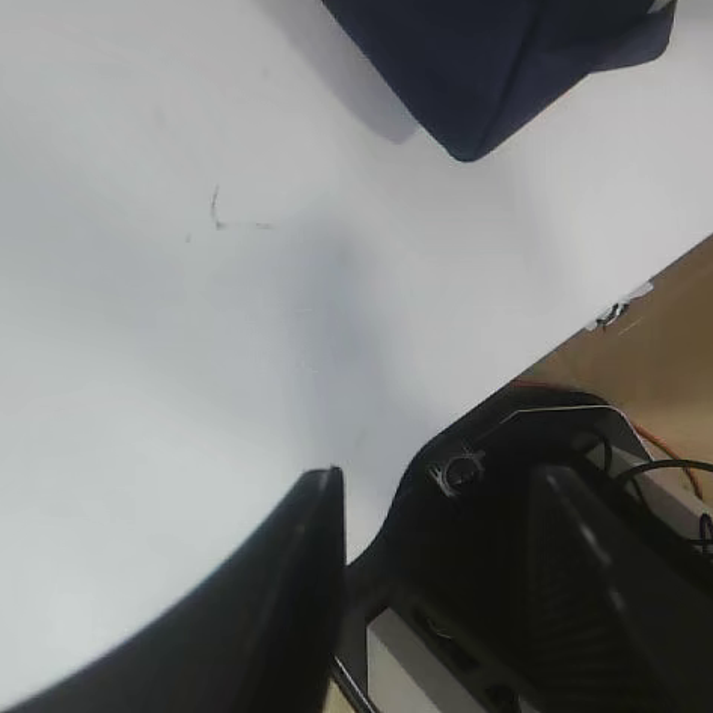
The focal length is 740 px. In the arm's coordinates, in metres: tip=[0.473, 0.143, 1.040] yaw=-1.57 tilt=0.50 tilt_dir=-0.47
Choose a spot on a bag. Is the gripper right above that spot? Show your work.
Bag: at (501, 58)
Where the gripper would land: (311, 426)
Gap right in the image ≈ 0.064 m
Gap up in the image ≈ 0.150 m
Image right, in the arm's axes = (cos(yaw), sin(yaw)) = (cos(-1.57), sin(-1.57)) = (0.001, -1.000)
Image up, in the arm's axes = (-sin(yaw), cos(yaw)) = (1.000, 0.001)
Move = gap right × image right + gap up × image up = 0.064 × (0.001, -1.000) + 0.150 × (1.000, 0.001) = (0.150, -0.064) m
Target = tip + move = (0.473, 0.143) + (0.150, -0.064) = (0.623, 0.079) m
Distance to move = √(0.150² + (-0.064)²) = 0.163 m
Lined up (within 0.02 m)? 0.163 ≥ 0.02, so no
